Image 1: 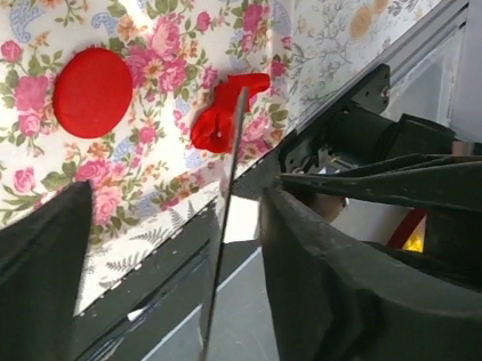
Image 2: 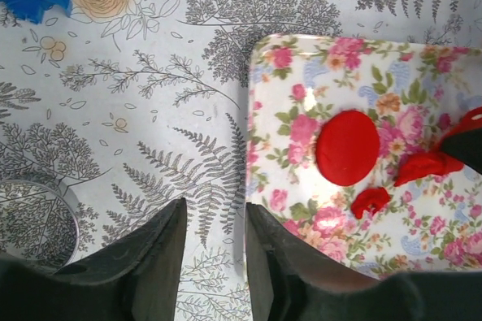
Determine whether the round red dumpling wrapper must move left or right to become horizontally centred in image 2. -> left
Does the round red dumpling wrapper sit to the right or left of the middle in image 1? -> left
